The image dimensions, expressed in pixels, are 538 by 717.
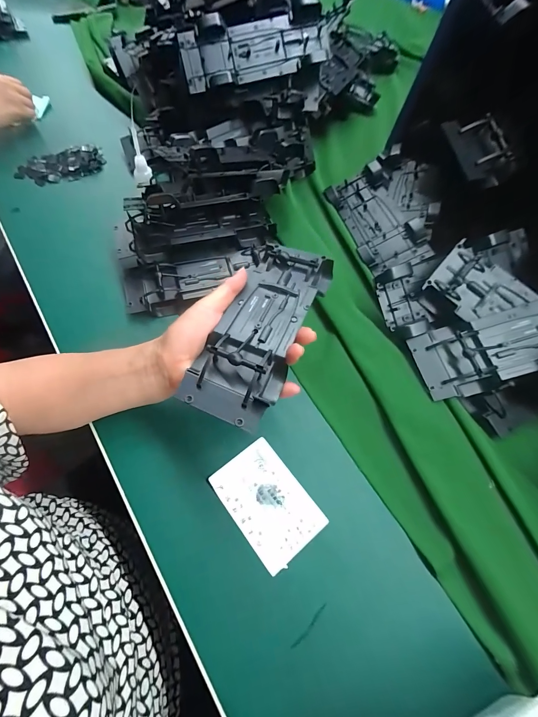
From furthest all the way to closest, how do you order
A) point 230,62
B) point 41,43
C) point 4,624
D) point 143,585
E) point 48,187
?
point 41,43 → point 48,187 → point 230,62 → point 143,585 → point 4,624

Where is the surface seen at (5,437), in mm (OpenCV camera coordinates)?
(-247, 74, 259)

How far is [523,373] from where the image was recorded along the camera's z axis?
0.338 m

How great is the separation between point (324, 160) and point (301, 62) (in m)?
0.183

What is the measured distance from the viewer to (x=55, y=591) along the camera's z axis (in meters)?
0.209

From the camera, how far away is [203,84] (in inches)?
15.53

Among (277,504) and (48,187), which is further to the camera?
(48,187)

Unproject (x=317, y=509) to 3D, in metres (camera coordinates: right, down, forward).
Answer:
(0.042, 0.145, 0.296)

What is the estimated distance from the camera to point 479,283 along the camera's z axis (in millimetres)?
359

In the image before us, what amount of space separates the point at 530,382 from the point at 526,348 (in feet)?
0.114

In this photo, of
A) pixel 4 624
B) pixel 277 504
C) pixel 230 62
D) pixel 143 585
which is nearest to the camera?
pixel 4 624

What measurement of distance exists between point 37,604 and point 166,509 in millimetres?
106

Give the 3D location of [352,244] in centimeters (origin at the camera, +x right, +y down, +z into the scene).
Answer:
(11.2, -15.8, 43.9)

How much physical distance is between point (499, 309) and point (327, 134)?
18.10 inches

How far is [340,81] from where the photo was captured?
0.545 m

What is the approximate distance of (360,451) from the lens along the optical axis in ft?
1.064

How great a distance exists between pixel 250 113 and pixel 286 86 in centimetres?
5.6

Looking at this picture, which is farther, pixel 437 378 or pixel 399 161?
pixel 399 161

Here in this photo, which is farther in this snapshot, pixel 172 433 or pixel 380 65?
pixel 380 65

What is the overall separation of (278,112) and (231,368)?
0.413 meters

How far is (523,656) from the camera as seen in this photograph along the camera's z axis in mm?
257

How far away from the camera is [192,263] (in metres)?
0.391

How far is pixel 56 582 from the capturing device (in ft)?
0.698
